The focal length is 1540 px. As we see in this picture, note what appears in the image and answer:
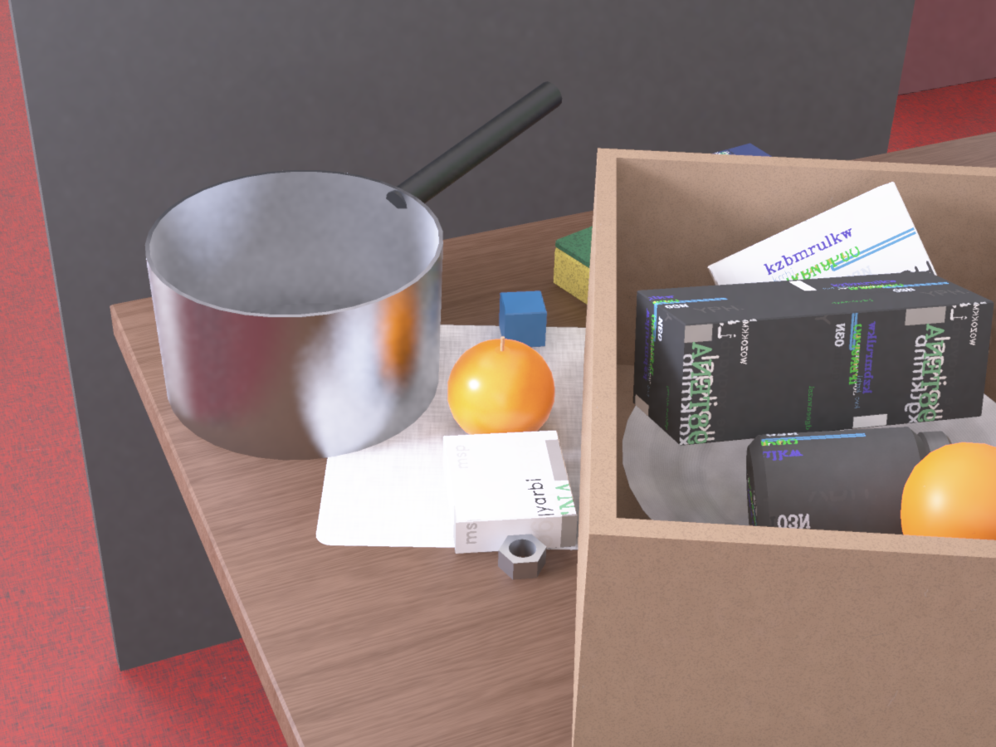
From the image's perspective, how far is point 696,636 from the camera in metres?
0.745

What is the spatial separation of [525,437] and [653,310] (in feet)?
0.559

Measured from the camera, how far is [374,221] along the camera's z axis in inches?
44.48

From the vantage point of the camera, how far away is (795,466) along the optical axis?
82.2 cm

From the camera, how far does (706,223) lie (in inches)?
41.52

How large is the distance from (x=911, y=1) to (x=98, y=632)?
1.156m

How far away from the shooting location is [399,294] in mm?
989

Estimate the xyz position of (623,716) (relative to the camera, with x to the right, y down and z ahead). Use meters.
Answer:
(0.064, 0.174, 0.780)

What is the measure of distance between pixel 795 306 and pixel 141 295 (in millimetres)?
799

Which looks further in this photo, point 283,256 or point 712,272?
point 283,256

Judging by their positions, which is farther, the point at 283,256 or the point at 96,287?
the point at 96,287

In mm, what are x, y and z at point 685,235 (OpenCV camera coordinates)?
(129, -95, 1061)

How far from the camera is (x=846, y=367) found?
0.868 metres

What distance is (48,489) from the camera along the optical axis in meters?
1.989

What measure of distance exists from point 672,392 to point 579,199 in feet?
2.631

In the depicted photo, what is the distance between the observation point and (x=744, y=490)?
95.3cm

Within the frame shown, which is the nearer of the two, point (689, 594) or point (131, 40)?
point (689, 594)

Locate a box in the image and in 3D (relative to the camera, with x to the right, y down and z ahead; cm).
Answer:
(508, 490), at (0.7, 7.3, 96.5)
